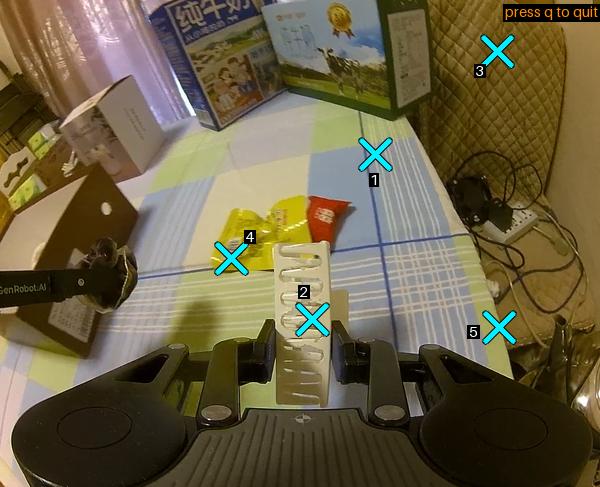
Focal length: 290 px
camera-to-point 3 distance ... 41 centimeters
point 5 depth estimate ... 20 centimeters
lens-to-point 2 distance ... 12 centimeters
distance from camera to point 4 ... 30 centimeters
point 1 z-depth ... 37 centimeters
